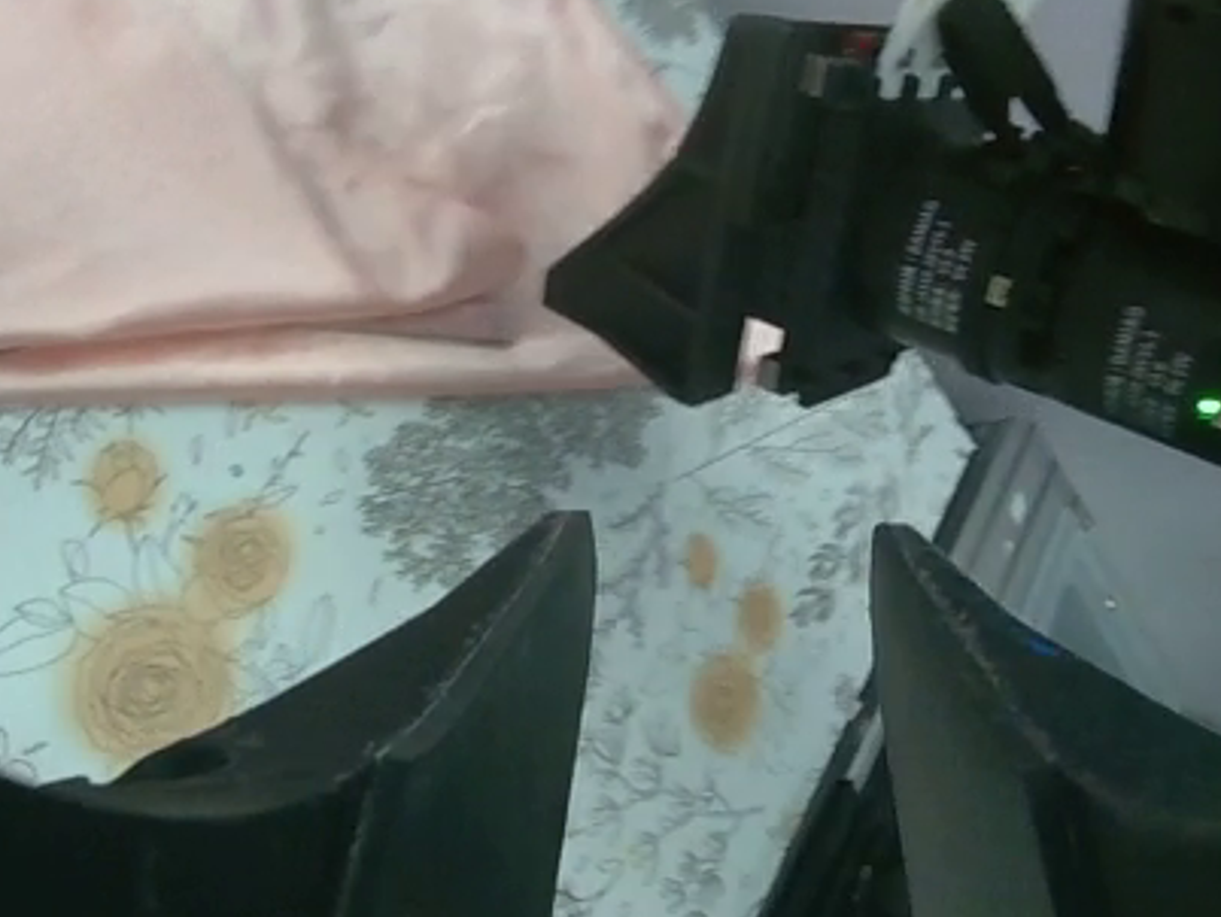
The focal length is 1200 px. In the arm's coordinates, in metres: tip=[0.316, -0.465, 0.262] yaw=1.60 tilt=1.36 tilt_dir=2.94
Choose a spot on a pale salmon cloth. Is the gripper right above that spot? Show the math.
Pale salmon cloth: pixel (205, 86)
Where the gripper would land: (44, 702)
Gap right in the picture ~ 0.001 m
Gap up in the picture ~ 0.180 m
Picture right, in the arm's axes = (cos(yaw), sin(yaw)) = (cos(1.60), sin(1.60)) = (-0.029, 1.000)
Picture up, in the arm's axes = (-sin(yaw), cos(yaw)) = (-1.000, -0.029)
Move = gap right * picture right + gap up * picture up = 0.001 * (-0.029, 1.000) + 0.180 * (-1.000, -0.029) = (-0.180, -0.004) m
Goal = tip + move = (0.316, -0.465) + (-0.180, -0.004) = (0.136, -0.469) m
Length of the move = sqrt((-0.180)**2 + (-0.004)**2) = 0.180 m
Lined up (within 0.02 m)? 0.180 >= 0.02, so no
